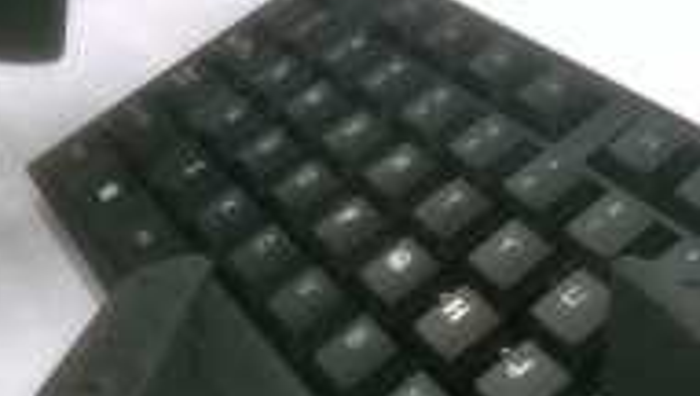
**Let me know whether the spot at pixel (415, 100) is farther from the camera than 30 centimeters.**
no

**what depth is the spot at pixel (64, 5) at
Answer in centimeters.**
15.6 centimeters

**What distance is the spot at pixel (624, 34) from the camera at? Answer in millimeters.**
239 millimeters

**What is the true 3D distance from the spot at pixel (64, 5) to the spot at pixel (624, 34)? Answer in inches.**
6.3 inches

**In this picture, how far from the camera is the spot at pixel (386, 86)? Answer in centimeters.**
21.3 centimeters

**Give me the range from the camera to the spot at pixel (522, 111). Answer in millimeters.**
196 millimeters

